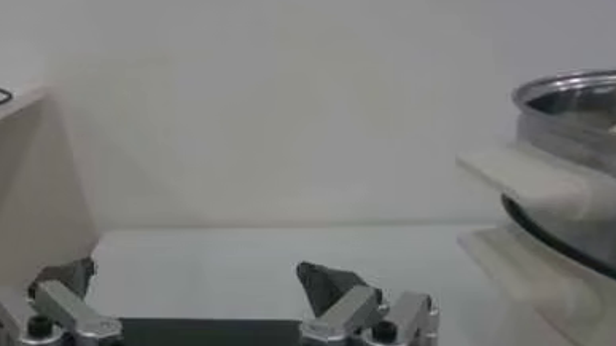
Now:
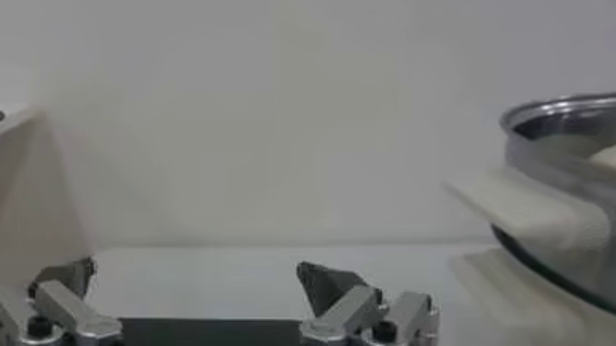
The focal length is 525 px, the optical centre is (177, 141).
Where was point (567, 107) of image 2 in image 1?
[580, 83]
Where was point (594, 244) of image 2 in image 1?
[608, 214]
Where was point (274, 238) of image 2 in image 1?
[281, 218]
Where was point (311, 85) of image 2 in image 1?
[319, 65]
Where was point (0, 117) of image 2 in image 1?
[8, 97]
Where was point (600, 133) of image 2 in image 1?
[614, 108]
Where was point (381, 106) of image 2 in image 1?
[389, 85]
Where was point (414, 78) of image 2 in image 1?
[423, 58]
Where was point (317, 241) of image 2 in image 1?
[324, 221]
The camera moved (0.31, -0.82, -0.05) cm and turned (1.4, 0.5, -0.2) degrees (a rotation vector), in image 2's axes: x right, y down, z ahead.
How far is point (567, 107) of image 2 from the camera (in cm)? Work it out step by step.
Same point in image 1: (580, 83)
Lens distortion: small
With the camera's turn undone = (580, 83) rotated by (-1.4, -0.5, 0.2) degrees = (572, 98)
Shift in y = 98 - 107 = -9 px, too small to triangulate
Depth by eye ≈ 39.7 cm
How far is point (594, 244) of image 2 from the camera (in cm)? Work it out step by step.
Same point in image 1: (608, 214)
Lens distortion: small
With the camera's turn undone = (608, 214) rotated by (-1.4, -0.5, 0.2) degrees = (602, 228)
Shift in y = 228 - 244 = -16 px
Pixels from centre = 228 - 141 = 87 px
Depth = (focal length × move down - pixels from centre × move ahead) / shift = (525 × (-0.82) - 87 × (-0.05)) / (-16) = (-430.5 - (-4.35)) / (-16) = -426.15 / (-16) = 26.6 cm
